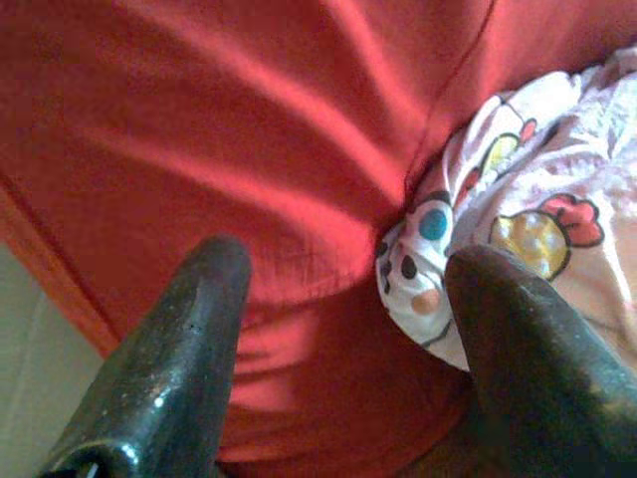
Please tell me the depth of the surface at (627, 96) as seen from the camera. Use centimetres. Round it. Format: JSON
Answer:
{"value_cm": 38}
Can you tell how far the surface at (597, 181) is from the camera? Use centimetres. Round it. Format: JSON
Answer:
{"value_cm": 32}
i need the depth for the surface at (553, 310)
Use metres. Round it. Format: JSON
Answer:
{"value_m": 0.07}
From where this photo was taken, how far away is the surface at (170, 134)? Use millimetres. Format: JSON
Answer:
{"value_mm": 150}
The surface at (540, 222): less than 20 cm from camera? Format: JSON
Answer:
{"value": false}
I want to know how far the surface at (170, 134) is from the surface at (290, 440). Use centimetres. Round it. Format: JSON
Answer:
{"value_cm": 37}
